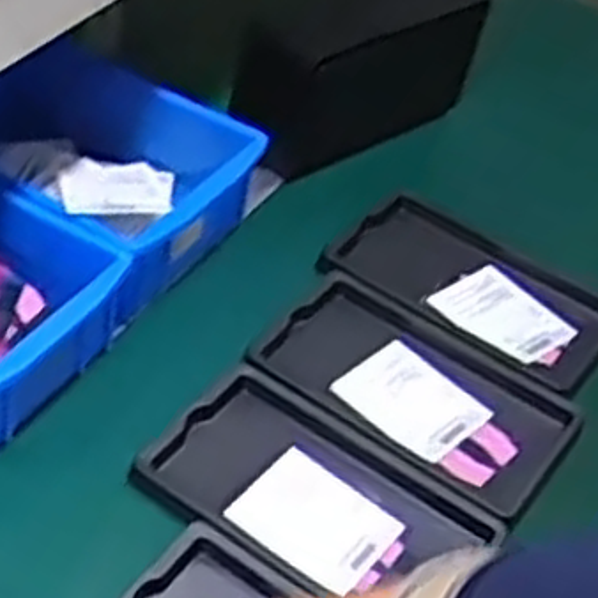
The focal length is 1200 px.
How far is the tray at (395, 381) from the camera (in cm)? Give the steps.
Opposite edges: (291, 310), (553, 472)
Physical span ≈ 16.6 cm
Span in the image = sqrt((553 - 291)^2 + (472 - 310)^2) = 308 px
Depth = focal length * physical span / span in the image = 1200 * 16.6 / 308 = 64.7 cm
